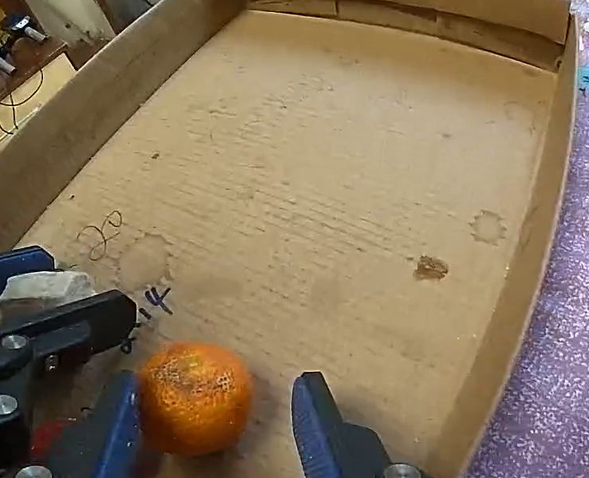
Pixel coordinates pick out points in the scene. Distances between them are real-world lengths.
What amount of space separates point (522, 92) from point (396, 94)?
0.061 metres

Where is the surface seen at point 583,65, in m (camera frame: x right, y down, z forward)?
(0.155, -0.090, 0.214)

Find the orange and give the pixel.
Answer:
(195,409)

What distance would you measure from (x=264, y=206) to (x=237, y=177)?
21mm

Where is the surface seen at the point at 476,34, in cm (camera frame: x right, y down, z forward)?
(9.5, -10.2, 22.3)

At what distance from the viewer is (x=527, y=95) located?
20.4 centimetres

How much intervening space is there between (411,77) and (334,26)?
2.51 inches

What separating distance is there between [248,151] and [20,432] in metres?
0.150

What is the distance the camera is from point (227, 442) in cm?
12.3

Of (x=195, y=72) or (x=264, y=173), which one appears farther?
(x=195, y=72)

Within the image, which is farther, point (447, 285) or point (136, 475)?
point (447, 285)

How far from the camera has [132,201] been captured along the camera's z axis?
0.664 feet

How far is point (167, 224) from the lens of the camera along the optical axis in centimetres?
19.1

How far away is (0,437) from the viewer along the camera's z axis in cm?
8.0

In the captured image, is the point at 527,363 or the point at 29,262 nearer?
the point at 527,363

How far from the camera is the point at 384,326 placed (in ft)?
0.498

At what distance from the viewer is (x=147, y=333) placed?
0.531ft

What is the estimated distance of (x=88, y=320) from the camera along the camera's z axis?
0.138m
